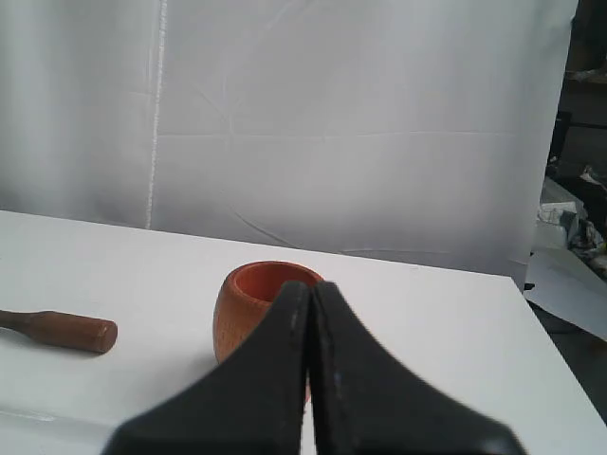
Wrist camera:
Quick sanity check: point x=34, y=51 more than 41 cm out from the camera?
Yes.
Let me know the depth of point x=408, y=384. (Unit: cm) Just the number.
7.0
Which is at less depth: point x=86, y=263 or point x=479, y=204?
point x=86, y=263
Does point x=74, y=434 or point x=425, y=178 sit farther from the camera?
point x=425, y=178
what's the real distance point x=34, y=51 to point x=479, y=204
(Unit: cm) Just the number.
76.7
Please report the distance between the lens and point x=152, y=92. (Unit: cm) Just the number.
77.1
